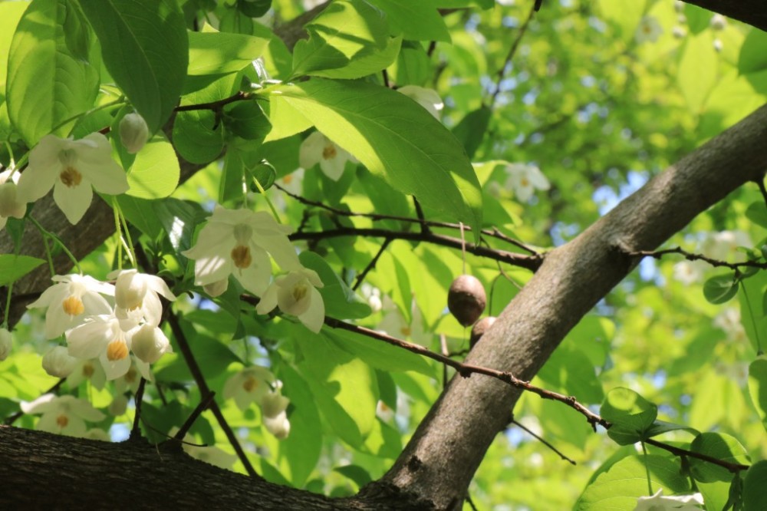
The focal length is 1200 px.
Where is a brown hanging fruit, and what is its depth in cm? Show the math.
Location: (466, 299)
Opposite edges: (466, 275), (466, 325)
Size in pixels = 325 - 275 = 50 px
Real size ≈ 1.5 cm
Distance from the camera = focal length × real size / size in pixels = 1200 × 1.5 / 50 = 36.0 cm
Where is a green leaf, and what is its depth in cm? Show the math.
Location: (392, 143)
Opposite edges: (280, 86), (481, 201)
Size in pixels = √((481 - 280)² + (201 - 86)²) = 232 px
Real size ≈ 5.5 cm
Distance from the camera = focal length × real size / size in pixels = 1200 × 5.5 / 232 = 28.4 cm
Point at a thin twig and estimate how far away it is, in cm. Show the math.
Location: (543, 441)
Opposite edges: (511, 419), (576, 464)
Size in pixels = √((576 - 511)² + (464 - 419)²) = 79 px
Real size ≈ 2.1 cm
Distance from the camera = focal length × real size / size in pixels = 1200 × 2.1 / 79 = 31.9 cm
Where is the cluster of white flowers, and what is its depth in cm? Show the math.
Location: (104, 321)
Opposite edges: (46, 326), (161, 315)
Size in pixels = √((161 - 46)² + (326 - 315)²) = 116 px
Real size ≈ 2.7 cm
Distance from the camera = focal length × real size / size in pixels = 1200 × 2.7 / 116 = 27.9 cm
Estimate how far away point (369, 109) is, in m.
0.280
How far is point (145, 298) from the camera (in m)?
0.281
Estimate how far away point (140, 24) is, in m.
0.242
